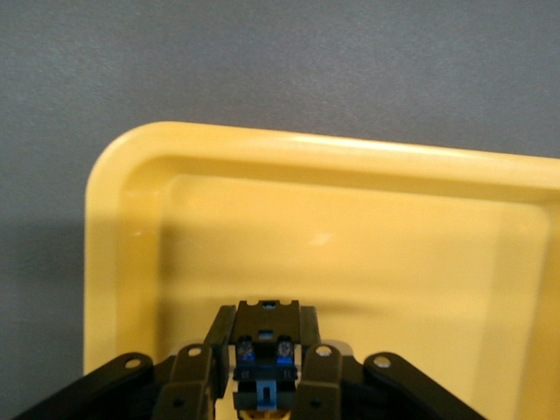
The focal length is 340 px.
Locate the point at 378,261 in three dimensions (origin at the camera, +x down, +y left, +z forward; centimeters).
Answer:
(2.8, -5.3, 18.8)

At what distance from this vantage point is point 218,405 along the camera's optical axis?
7.60 inches

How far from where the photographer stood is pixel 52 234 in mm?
179

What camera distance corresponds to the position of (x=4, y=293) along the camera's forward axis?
0.182 m

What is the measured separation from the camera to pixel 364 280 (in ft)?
0.621

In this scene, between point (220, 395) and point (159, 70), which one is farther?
point (159, 70)

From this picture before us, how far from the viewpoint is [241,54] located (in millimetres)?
172

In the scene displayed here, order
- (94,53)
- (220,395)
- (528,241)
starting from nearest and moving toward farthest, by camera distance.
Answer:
(220,395) → (94,53) → (528,241)

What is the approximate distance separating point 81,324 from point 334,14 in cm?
21.5

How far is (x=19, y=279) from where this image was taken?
0.181m

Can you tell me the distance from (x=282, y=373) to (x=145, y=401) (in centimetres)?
5.2

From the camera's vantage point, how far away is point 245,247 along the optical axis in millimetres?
182

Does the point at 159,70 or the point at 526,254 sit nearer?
the point at 159,70

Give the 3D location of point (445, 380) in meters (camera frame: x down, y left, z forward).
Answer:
(0.101, -0.098, 0.201)

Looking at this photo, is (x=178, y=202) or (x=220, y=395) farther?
(x=178, y=202)

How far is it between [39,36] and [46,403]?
16.7cm

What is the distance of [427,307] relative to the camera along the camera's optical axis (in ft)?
0.637

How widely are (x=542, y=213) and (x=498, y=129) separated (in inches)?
2.17

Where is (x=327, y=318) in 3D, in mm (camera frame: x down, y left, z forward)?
(60, -26, 191)

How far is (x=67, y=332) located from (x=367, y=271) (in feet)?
0.559

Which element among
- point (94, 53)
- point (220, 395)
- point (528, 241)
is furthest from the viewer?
point (528, 241)

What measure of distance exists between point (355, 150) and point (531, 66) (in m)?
0.119

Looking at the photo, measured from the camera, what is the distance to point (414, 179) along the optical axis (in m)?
0.161
